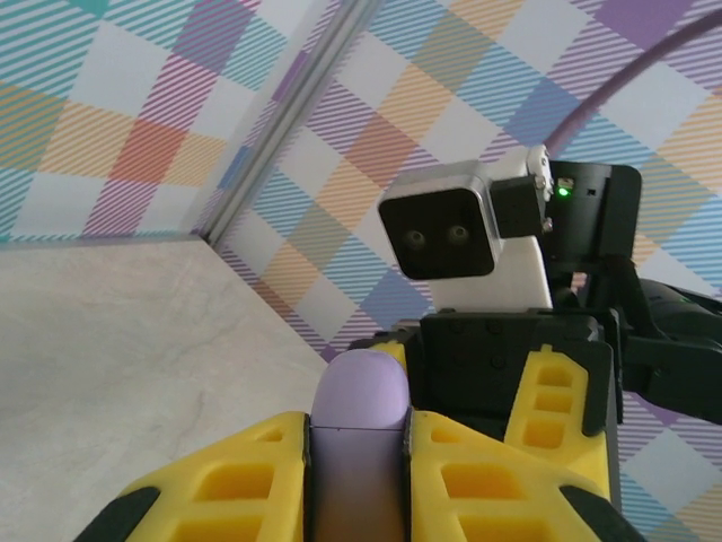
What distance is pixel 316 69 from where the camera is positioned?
702mm

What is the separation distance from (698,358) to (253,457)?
0.767 ft

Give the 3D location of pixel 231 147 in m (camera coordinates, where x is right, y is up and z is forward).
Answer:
(-0.198, 0.202, 0.714)

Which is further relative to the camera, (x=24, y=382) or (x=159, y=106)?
(x=159, y=106)

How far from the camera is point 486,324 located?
0.601 feet

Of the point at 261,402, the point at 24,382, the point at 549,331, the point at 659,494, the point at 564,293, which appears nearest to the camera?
the point at 549,331

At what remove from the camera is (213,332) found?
575mm

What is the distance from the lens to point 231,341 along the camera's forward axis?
22.97 inches

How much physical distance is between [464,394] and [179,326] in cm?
43.4

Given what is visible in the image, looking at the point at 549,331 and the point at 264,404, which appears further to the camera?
the point at 264,404

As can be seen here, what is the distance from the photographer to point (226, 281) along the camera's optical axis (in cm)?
69.8

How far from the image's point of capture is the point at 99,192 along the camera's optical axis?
56.1cm

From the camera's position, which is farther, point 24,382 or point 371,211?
point 371,211

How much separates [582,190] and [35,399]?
1.405 feet

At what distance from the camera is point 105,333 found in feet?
1.51

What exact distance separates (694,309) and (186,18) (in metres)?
0.54

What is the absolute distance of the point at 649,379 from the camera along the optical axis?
8.89 inches

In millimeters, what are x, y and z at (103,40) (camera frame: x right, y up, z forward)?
(-249, 230, 434)

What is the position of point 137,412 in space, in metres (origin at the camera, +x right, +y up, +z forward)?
(-0.203, -0.130, 0.409)

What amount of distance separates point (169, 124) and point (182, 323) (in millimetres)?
259

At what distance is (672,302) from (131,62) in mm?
534

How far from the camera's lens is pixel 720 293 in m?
0.57

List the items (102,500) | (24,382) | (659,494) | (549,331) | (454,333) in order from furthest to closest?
1. (659,494)
2. (24,382)
3. (102,500)
4. (454,333)
5. (549,331)
